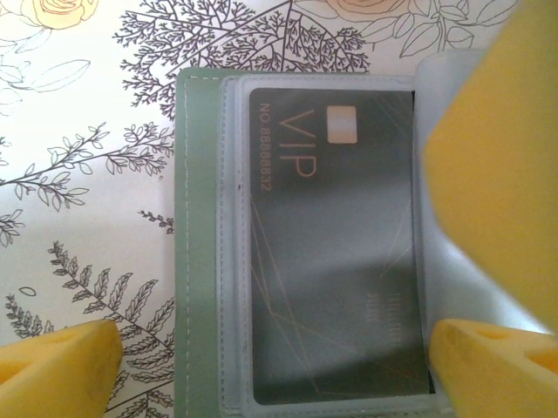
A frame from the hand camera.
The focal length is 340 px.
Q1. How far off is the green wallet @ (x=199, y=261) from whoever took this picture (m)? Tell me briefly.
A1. 0.095 m from the camera.

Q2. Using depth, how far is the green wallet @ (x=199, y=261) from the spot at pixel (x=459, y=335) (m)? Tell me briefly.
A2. I'd say 0.070 m.

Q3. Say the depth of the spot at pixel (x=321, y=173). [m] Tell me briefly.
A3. The camera is 0.096 m from the spot at pixel (x=321, y=173).

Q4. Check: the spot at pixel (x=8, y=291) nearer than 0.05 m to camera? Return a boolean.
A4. False

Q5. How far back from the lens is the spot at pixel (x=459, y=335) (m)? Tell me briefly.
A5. Roughly 0.084 m from the viewpoint.

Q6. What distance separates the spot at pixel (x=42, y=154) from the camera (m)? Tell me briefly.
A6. 0.108 m, roughly.

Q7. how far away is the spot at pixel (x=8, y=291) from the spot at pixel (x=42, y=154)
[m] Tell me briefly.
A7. Estimated: 0.043 m.

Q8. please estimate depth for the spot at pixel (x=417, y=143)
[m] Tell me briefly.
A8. 0.097 m or so.

